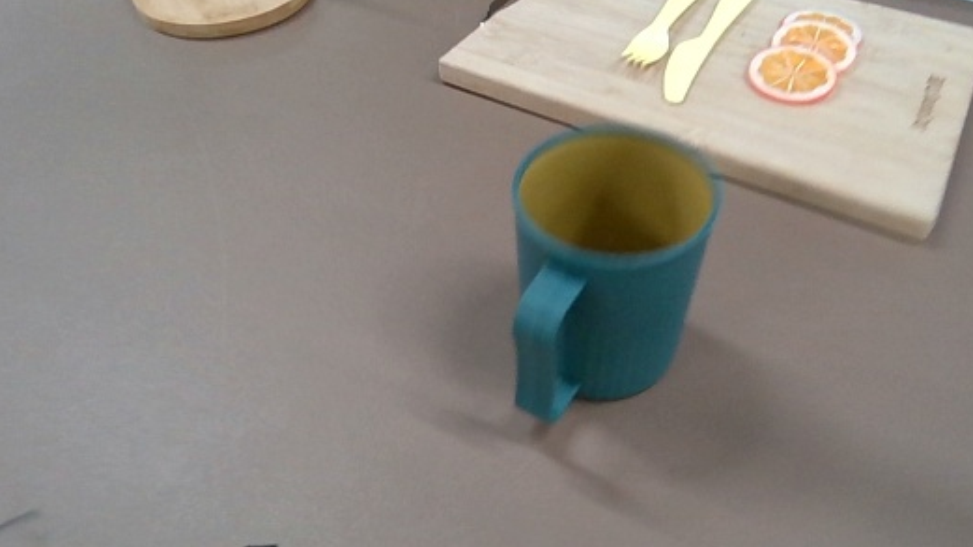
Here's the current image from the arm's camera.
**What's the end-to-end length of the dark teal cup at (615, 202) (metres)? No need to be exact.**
0.12 metres

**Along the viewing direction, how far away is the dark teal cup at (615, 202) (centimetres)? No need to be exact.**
34 centimetres

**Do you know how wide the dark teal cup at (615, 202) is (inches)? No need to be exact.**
3 inches

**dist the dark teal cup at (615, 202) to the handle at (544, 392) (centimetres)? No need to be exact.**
10 centimetres

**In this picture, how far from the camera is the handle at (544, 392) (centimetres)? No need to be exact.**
31 centimetres

